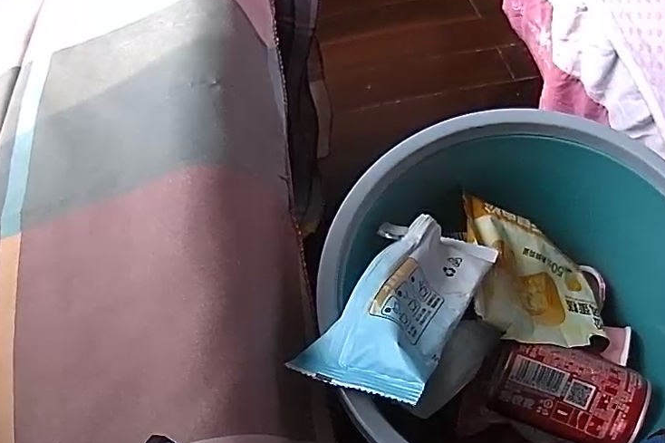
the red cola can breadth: 2.2 in.
